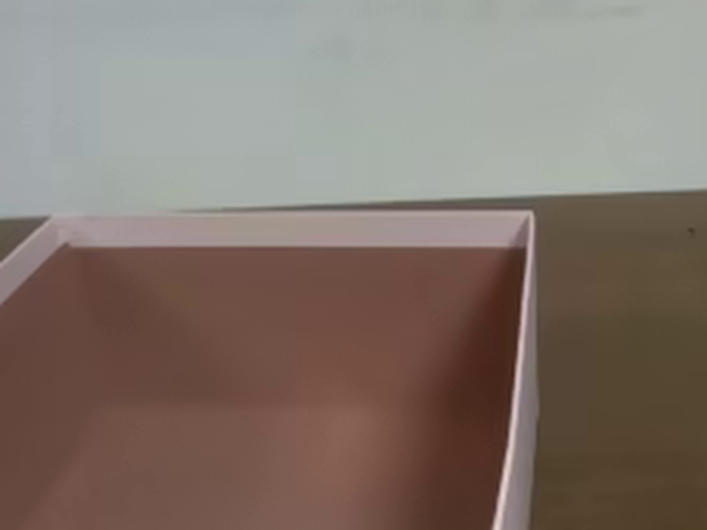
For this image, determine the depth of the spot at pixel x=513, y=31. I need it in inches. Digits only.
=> 22.9
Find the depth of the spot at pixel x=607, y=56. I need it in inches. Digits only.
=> 22.9
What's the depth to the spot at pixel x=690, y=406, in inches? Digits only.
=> 16.0
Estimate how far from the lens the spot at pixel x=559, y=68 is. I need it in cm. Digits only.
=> 58.7
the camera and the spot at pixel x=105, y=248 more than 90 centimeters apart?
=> No.
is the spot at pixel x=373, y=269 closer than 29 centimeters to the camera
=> No.
